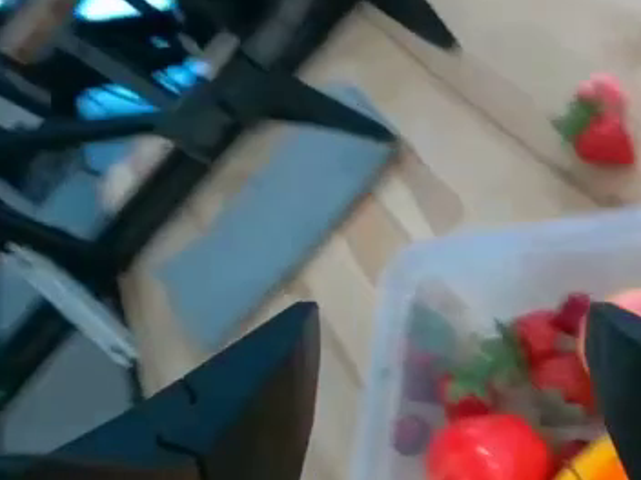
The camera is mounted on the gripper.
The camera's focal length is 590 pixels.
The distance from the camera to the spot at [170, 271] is 23 inches.
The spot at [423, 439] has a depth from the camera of 13 inches.
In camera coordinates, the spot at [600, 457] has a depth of 10 inches.
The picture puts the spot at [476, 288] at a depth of 13 inches.
